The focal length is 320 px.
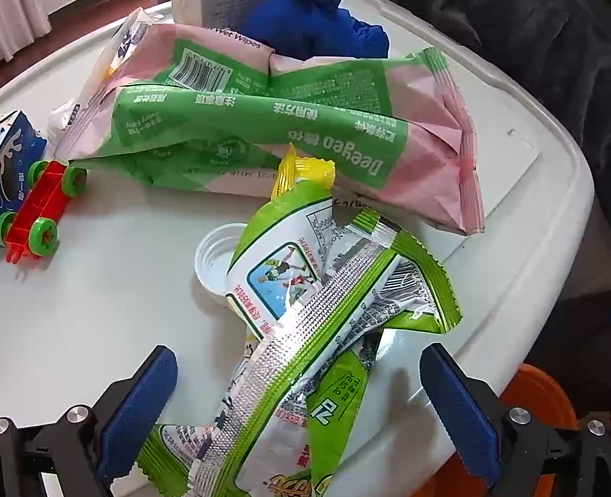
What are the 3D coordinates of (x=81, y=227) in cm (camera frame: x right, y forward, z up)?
(-11.5, 13.4, 1.2)

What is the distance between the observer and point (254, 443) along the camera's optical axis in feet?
0.244

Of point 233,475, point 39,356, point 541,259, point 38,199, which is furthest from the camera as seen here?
point 541,259

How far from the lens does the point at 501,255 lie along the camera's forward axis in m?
0.150

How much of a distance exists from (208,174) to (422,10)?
344 mm

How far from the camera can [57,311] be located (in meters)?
0.113

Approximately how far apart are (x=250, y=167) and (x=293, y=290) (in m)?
0.059

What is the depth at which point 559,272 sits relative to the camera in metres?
0.147

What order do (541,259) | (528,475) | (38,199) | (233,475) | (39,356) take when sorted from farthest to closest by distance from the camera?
(541,259) → (38,199) → (39,356) → (233,475) → (528,475)

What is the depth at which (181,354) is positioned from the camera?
0.113 metres

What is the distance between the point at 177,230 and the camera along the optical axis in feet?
0.453

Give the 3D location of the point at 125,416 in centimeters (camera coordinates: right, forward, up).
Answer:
(-4.9, 6.7, -4.5)

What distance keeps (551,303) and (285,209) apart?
0.156 meters

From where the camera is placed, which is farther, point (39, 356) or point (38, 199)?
point (38, 199)

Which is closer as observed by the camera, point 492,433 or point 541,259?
point 492,433

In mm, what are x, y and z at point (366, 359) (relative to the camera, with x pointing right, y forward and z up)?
(19, 93, -34)

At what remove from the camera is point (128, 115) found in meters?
0.100

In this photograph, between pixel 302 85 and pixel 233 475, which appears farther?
pixel 302 85

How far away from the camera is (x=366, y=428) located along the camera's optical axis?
10.6 centimetres

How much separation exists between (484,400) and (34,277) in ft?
0.647

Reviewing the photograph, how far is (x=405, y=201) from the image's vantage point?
0.111 m

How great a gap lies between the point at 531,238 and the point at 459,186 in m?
0.095

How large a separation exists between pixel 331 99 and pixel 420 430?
0.133 meters
